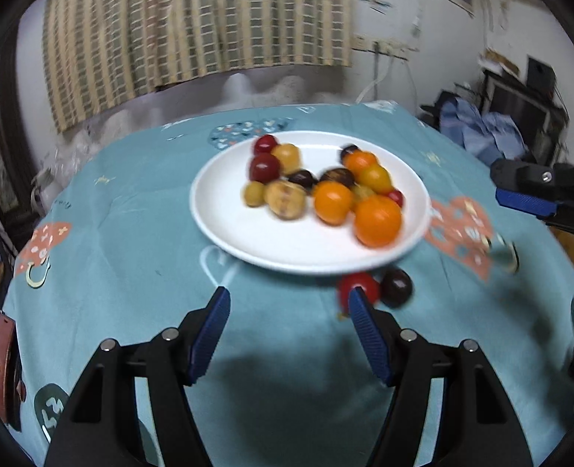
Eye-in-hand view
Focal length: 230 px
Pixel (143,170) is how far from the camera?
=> Approximately 32.8 centimeters
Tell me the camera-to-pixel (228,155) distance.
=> Approximately 28.3 centimeters
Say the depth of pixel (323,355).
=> Approximately 13.7 centimeters
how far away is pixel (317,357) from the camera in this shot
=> Approximately 13.6 centimeters
